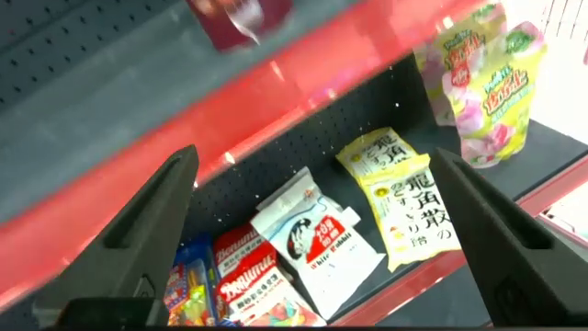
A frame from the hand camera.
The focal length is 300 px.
1. How far does the spot at [317, 143] lie from the point of view of this shot? Round it. Reply in plain English.
The spot at [317, 143] has a depth from the camera of 63 cm.
2. Find the real distance, not the image one, between the spot at [294, 240] and the spot at [243, 285]. Round it. Reply in plain English.
The Euclidean distance from the spot at [294, 240] to the spot at [243, 285] measures 12 cm.
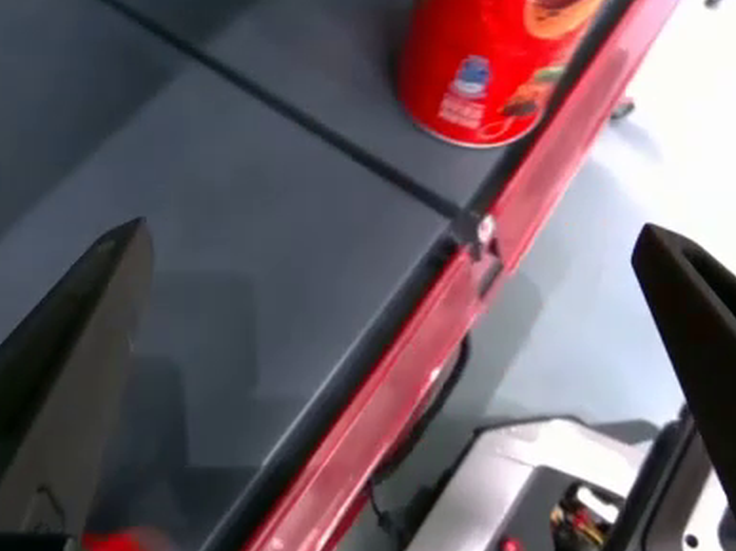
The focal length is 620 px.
3. How far does the spot at [573, 75] lie from the point of view of this shot? Round it. Reply in plain English.
The spot at [573, 75] has a depth from the camera of 29 cm.
4. Find the real distance, not the image one, between the spot at [204, 437] and the spot at [573, 75]. Round it. Reply in plain English.
The Euclidean distance from the spot at [204, 437] to the spot at [573, 75] measures 23 cm.
